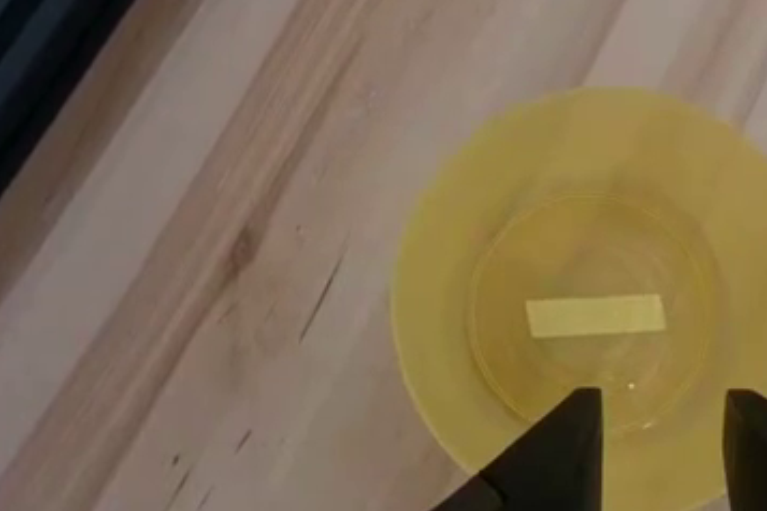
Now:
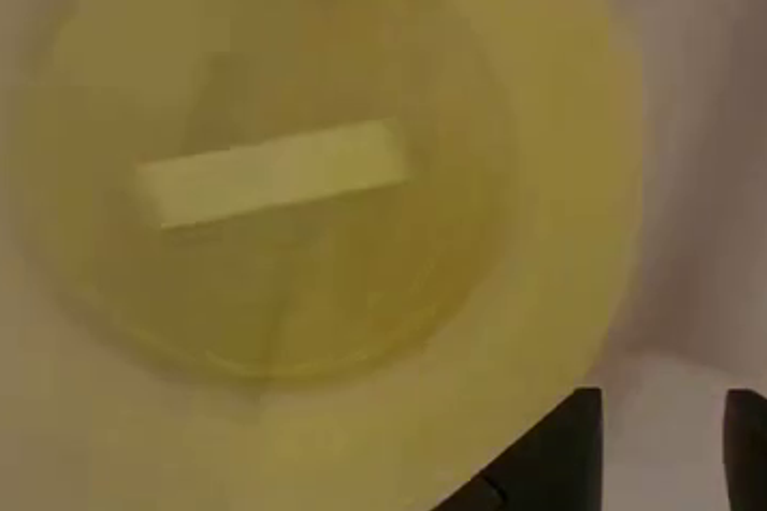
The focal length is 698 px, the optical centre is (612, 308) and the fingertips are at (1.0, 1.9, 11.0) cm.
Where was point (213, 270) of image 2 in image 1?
[552, 366]
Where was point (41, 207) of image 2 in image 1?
[473, 316]
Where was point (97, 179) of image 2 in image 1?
[504, 305]
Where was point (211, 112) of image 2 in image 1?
[569, 278]
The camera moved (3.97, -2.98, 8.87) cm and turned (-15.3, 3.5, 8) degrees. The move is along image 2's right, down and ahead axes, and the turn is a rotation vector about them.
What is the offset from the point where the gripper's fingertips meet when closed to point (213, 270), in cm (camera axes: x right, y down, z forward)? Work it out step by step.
Same point in image 1: (552, 366)
Lens distortion: small
Corrected for the turn = (552, 366) rotated by (15.3, -3.5, -8) degrees = (503, 189)
Disparity in x = 503 - 213 = 290 px
Pixels from centre = 503 - 612 = -109 px
Depth = (focal length · move right - pixels from centre · move ahead) / disparity = (698 · 3.97 - (-109) · 8.87) / 290 = (2771.06 - (-966.83)) / 290 = 3737.89 / 290 = 12.9 cm
Right of the camera = (x - centre x) · depth / focal length = (213 - 612) · 12.9 / 698 = -7.4 cm
Down from the camera = (y - centre y) · depth / focal length = (270 - 308) · 12.9 / 698 = -0.7 cm
Offset = (right, down, depth) - fingertips = (-7.4, -0.7, 12.9) - (1.0, 1.9, 11.0) = (-8.4, -2.6, 1.9) cm
Between the fingers? no
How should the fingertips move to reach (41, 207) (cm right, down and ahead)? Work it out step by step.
Same point in image 1: (473, 316)
Lens distortion: small
Corrected for the turn = (473, 316) rotated by (15.3, -3.5, -8) degrees = (412, 149)
Disparity in x = 412 - 41 = 371 px
Pixels from centre = 412 - 612 = -200 px
Depth = (focal length · move right - pixels from centre · move ahead) / disparity = (698 · 3.97 - (-200) · 8.87) / 371 = (2771.06 - (-1774)) / 371 = 4545.06 / 371 = 12.3 cm
Right of the camera = (x - centre x) · depth / focal length = (41 - 612) · 12.3 / 698 = -10.1 cm
Down from the camera = (y - centre y) · depth / focal length = (207 - 308) · 12.3 / 698 = -1.8 cm
Offset = (right, down, depth) - fingertips = (-10.1, -1.8, 12.3) - (1.0, 1.9, 11.0) = (-11.1, -3.7, 1.3) cm
Between the fingers? no
